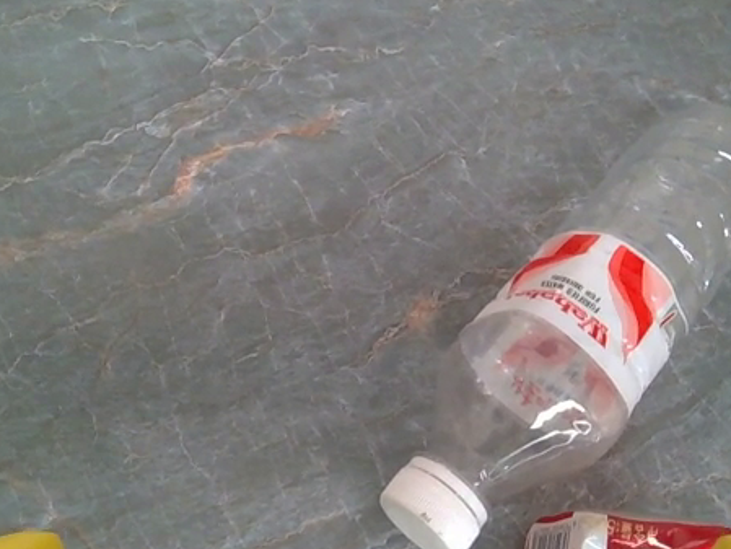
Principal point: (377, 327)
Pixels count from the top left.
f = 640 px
Camera-frame coordinates of the bottle (x right, y down, z forward), in m?
(0.054, 0.015, 0.207)

Estimate the camera-relative 3D coordinates of the red-white label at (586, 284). Units: m. Axes: x right, y down, z forward.
(0.071, -0.015, 0.216)

